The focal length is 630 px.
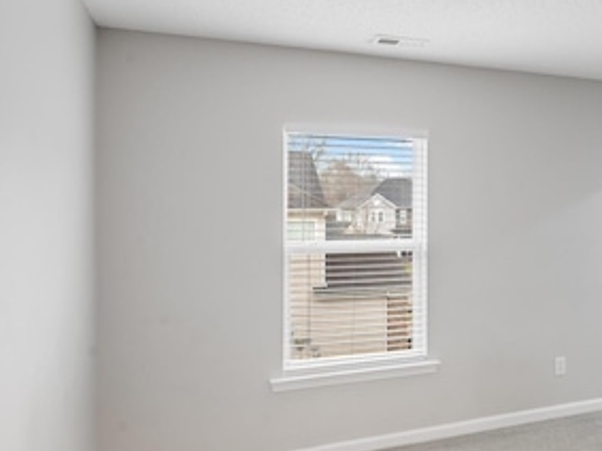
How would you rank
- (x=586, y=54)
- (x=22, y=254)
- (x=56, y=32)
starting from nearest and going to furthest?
(x=22, y=254), (x=56, y=32), (x=586, y=54)

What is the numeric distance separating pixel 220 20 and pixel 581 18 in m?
1.72

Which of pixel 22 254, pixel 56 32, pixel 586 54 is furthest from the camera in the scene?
pixel 586 54

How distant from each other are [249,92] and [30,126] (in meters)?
1.52

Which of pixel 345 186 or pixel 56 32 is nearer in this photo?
pixel 56 32

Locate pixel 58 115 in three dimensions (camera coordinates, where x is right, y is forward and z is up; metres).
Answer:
(-0.86, 2.63, 0.41)

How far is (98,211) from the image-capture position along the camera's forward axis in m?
3.48

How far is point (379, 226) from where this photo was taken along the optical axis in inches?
150

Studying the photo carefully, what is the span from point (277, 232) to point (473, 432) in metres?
1.78

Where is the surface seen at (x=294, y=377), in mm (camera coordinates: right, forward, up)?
(-6, 3649, -856)

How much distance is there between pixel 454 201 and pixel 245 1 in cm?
175

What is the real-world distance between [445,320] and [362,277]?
0.60 metres

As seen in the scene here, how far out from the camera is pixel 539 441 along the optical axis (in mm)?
3653

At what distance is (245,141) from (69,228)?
107 cm

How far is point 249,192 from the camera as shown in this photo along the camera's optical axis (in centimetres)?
361

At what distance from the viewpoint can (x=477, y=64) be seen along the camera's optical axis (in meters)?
3.82

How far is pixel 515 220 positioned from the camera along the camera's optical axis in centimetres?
396

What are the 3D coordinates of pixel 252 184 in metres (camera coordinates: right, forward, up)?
(-0.23, 3.61, 0.23)

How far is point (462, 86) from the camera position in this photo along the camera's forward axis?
3.86 meters

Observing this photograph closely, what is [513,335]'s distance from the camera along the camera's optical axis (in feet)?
13.0

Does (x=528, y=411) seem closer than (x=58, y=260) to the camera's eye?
No

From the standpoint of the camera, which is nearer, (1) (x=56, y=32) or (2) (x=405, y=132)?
(1) (x=56, y=32)

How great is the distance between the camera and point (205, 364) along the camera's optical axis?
3.58 metres
